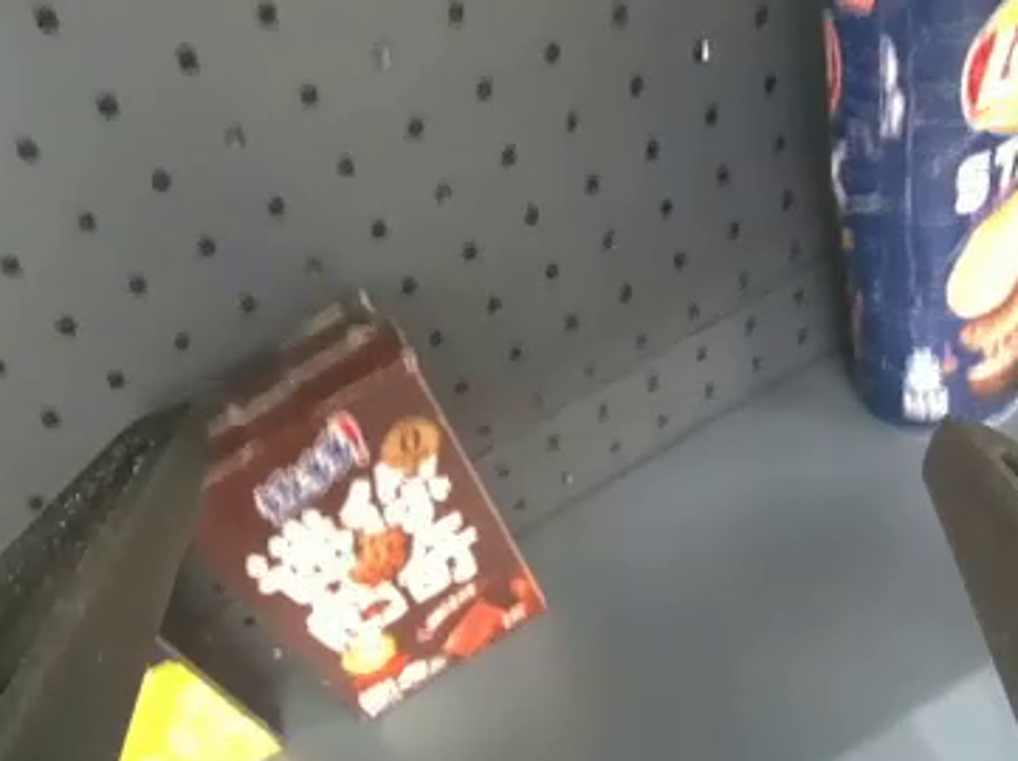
Any idea how wide the brown cookie box seen at (353,528) is (centimetres)?
=> Best guess: 9.0 centimeters.
what is distance of the brown cookie box seen at (353,528) to the camera
Give it in centimetres.
=> Approximately 31.9 centimeters.
